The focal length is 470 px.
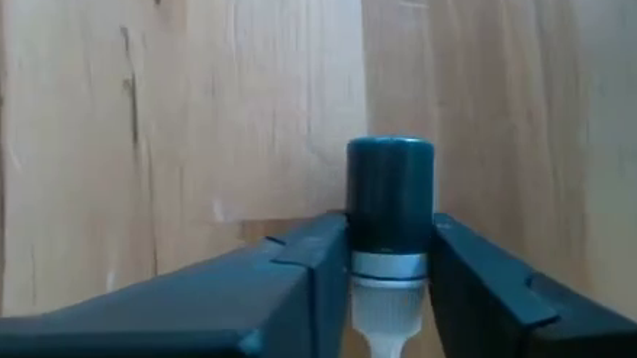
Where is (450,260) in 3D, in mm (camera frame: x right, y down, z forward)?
(24, 14, 83)

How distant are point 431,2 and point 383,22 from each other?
0.014 m

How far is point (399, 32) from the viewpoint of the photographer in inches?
4.63

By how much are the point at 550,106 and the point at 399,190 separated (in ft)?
0.165

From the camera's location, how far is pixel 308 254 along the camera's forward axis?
0.267 ft

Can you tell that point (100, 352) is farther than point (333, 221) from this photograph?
No

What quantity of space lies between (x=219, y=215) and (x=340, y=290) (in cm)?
4.5

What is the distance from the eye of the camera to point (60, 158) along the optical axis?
12.1 cm

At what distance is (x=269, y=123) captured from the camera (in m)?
0.119

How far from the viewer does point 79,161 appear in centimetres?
12.1

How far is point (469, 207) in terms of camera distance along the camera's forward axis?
0.377 feet

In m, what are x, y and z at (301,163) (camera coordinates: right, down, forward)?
(-0.004, -0.004, 0.118)

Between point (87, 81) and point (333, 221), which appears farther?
point (87, 81)

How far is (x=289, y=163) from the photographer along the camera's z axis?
0.118 metres

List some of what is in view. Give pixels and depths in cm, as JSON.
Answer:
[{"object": "small dark bottle", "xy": [391, 192], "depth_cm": 9.6}]

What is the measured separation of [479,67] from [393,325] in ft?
0.218

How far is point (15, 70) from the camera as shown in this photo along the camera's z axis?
4.84 inches

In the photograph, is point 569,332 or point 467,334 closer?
point 569,332
